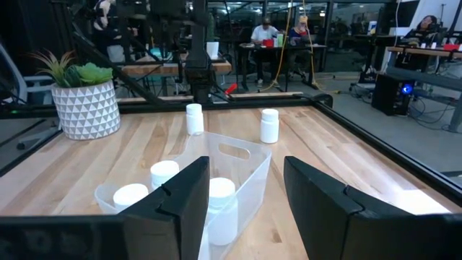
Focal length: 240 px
the bottle at (270, 114) overall length (metres) ... 0.08
the bottle at (270, 114) width (real) (metres) ... 0.04
closest between the round white cap at (166, 169) and the bottle at (270, 114) ... round white cap
